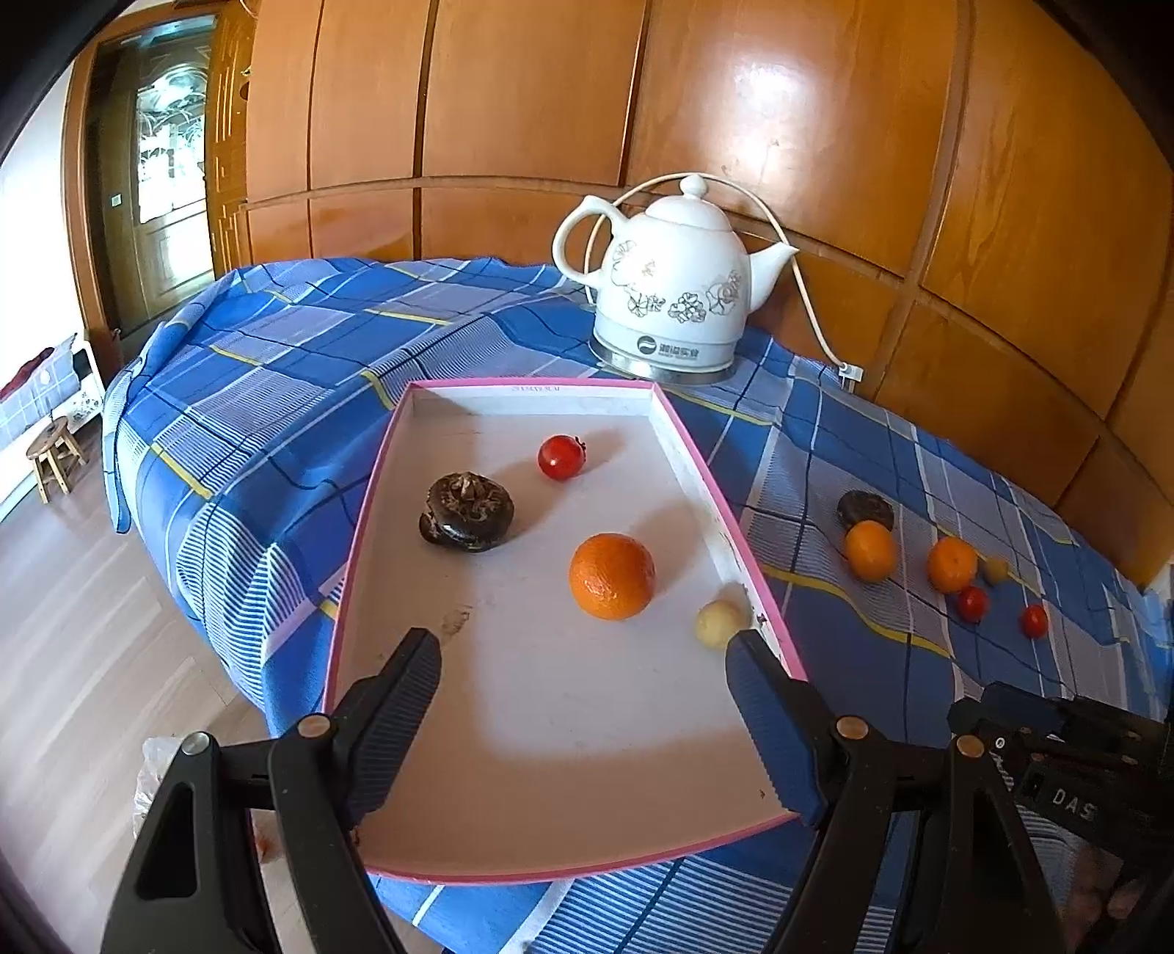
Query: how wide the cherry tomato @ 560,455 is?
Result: Measured across, the cherry tomato @ 560,455 comes to 1.1 inches.
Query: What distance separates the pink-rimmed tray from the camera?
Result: The distance from the camera to the pink-rimmed tray is 6.5 inches.
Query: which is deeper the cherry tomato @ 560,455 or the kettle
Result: Comparing how far the cherry tomato @ 560,455 and the kettle are from the camera, the farther is the kettle.
